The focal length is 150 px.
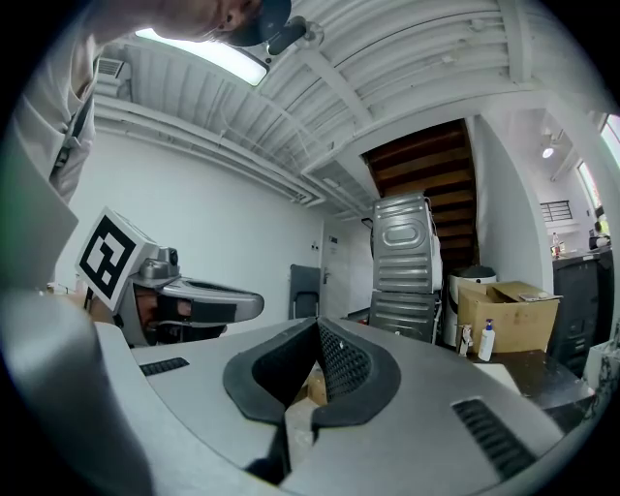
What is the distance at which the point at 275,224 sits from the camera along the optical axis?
217.8cm

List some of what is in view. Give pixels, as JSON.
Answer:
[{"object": "bottle", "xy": [486, 341]}]

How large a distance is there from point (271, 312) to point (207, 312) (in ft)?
6.91

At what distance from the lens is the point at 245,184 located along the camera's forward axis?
187.7 cm

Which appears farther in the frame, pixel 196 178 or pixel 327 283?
pixel 327 283

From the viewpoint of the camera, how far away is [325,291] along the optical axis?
2832 mm

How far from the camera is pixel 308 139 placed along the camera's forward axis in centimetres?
159.8

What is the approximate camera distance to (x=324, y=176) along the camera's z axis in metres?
2.23

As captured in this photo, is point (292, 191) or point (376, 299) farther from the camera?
point (292, 191)

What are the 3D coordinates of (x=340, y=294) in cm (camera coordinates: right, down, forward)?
(55.9, 108.6, 315.0)

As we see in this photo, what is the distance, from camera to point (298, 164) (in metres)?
2.04

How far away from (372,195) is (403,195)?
1253 millimetres

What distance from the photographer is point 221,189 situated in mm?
1630

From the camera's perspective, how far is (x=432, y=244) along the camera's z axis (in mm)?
928

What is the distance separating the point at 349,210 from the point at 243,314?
3051 millimetres

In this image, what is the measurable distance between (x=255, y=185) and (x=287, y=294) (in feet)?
5.62

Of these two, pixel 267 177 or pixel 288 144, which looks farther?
pixel 267 177

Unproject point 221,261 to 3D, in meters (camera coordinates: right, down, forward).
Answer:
(-1.128, 0.176, 1.572)
